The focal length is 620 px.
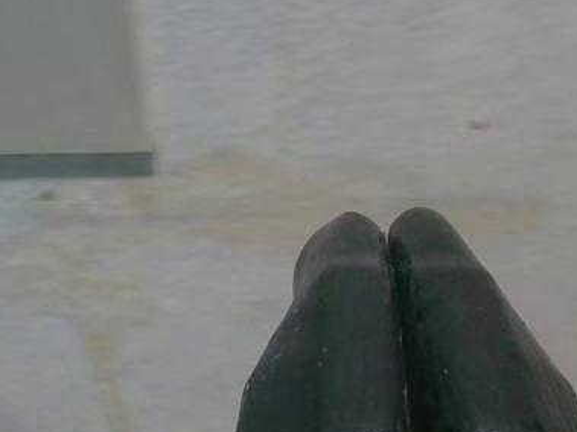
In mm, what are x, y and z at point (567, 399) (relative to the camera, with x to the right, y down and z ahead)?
(29, 19, 63)

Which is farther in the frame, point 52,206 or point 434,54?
point 52,206

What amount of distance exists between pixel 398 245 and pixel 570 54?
108mm

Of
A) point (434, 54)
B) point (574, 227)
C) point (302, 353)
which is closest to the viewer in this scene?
point (302, 353)

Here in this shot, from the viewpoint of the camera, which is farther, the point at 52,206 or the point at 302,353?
the point at 52,206

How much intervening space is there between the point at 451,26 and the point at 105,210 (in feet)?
0.380

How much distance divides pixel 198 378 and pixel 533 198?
0.428ft

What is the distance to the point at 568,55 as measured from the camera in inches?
6.33

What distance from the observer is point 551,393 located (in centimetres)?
6.1

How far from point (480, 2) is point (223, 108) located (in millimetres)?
76

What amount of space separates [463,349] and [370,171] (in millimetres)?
121

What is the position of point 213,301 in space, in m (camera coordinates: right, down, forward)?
(-0.024, 0.028, 0.207)

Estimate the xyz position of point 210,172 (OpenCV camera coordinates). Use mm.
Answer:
(-23, -13, 185)

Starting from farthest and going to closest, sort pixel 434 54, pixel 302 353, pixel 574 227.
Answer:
pixel 574 227
pixel 434 54
pixel 302 353

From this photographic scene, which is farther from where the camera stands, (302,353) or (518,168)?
(518,168)

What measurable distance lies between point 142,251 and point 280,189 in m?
0.050

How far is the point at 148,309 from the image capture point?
0.211m

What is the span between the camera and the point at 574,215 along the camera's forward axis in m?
0.182

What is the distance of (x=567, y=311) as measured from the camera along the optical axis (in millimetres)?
199

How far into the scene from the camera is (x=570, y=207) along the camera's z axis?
181mm

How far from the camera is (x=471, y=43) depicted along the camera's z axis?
0.162 metres

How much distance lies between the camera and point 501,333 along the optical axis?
0.212 ft

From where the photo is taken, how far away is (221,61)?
16.9 centimetres
